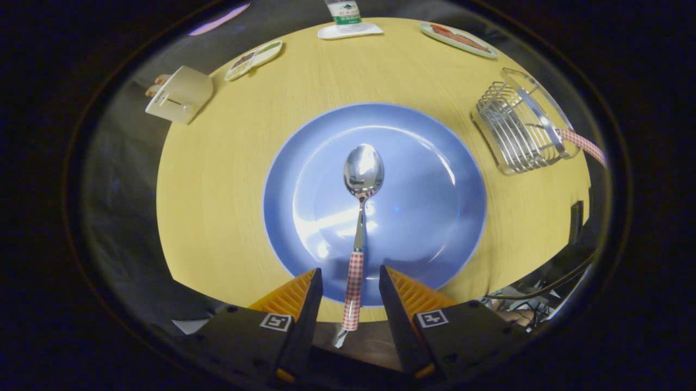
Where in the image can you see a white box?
(179,95)

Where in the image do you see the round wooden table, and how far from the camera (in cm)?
[217, 179], 21.8 cm

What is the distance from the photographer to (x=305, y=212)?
180 millimetres

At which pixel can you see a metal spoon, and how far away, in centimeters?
(361,201), 16.9 centimeters

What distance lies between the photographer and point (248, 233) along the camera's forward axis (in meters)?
0.197

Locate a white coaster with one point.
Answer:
(335, 33)

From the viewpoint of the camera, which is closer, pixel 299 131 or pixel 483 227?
pixel 483 227

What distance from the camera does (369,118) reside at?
163 mm

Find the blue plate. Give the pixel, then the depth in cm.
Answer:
(435,228), 15.6 cm

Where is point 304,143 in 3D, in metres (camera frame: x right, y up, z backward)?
(-0.049, 0.070, -0.171)

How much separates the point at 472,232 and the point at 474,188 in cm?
4.7

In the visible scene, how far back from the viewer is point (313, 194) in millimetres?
180

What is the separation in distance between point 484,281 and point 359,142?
0.226 meters

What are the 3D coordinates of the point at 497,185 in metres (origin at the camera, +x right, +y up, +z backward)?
(0.164, 0.022, -0.151)

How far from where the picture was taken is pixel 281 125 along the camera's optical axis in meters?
0.203

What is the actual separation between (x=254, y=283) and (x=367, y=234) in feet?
0.558

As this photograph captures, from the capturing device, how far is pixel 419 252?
0.157 m

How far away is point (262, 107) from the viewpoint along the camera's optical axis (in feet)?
0.703

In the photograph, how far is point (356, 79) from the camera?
19.1 centimetres

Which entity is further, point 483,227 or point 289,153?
point 289,153

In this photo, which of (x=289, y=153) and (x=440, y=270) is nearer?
(x=440, y=270)

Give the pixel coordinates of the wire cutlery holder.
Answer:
(519, 127)

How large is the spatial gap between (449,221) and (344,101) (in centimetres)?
20.1
